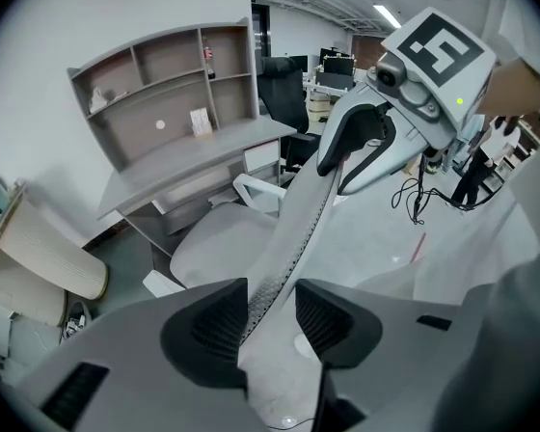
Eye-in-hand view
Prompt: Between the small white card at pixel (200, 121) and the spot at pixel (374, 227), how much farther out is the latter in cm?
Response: 44 centimetres.

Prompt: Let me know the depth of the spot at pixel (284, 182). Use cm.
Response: 127 centimetres.

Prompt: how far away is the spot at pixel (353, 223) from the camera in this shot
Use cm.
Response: 114 centimetres.

